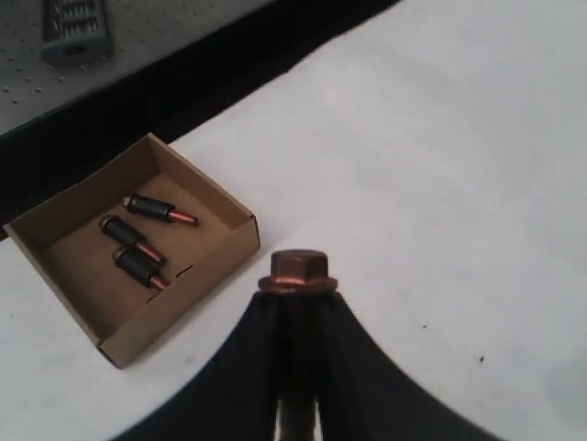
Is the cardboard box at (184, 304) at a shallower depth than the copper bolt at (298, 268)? Nope
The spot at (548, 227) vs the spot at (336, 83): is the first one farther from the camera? Nope
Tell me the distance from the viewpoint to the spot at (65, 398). 315 millimeters
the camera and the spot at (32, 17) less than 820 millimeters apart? Yep
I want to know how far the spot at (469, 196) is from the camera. 383 millimeters
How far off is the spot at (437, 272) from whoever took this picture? 349 millimeters
